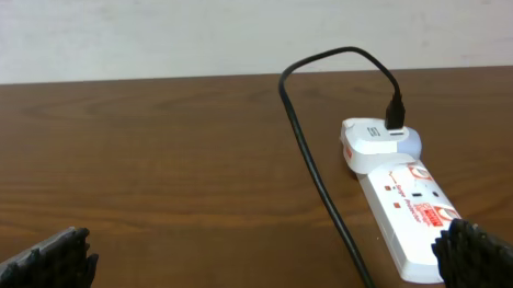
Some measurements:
The white adapter at [413, 209] on the left side of the tool? True or false? -> false
What's the along-axis gap between the gripper tips and the white adapter at [413, 209] in centimeters? No need to be exact. -> 17
